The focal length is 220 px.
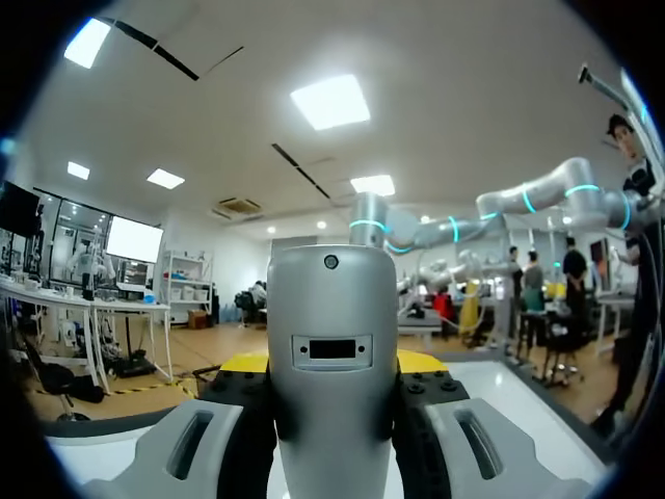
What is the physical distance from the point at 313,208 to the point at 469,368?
4173 mm

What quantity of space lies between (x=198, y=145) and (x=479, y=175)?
3950 mm

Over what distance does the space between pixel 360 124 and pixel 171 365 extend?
3.381 m

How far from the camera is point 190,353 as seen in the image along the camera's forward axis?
2243 mm

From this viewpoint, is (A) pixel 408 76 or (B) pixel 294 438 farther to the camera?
(A) pixel 408 76

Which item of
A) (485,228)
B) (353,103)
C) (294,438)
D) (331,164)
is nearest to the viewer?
(294,438)

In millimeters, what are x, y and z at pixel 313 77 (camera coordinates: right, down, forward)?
(-210, -1550, 1422)

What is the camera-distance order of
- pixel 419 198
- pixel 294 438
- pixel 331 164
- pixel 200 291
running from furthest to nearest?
pixel 200 291
pixel 419 198
pixel 331 164
pixel 294 438

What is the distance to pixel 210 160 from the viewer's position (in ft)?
8.189

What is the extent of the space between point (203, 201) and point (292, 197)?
189.3cm

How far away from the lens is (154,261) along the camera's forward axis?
1640mm

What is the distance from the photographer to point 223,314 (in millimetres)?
4676

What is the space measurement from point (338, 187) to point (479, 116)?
8.005 ft

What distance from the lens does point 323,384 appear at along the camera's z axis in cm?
6.7

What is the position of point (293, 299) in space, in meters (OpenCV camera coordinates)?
(-0.015, 0.015, 0.074)

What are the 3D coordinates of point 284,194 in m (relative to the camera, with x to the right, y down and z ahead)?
(-0.956, -1.115, 3.753)

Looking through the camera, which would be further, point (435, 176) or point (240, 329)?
point (240, 329)

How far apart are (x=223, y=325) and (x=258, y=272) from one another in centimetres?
184.3

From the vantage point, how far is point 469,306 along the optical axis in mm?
3198

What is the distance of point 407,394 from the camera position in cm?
6.5

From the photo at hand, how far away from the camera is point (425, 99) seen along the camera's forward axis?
5.148 feet

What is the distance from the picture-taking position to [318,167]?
9.563 ft

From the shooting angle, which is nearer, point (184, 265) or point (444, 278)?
point (444, 278)
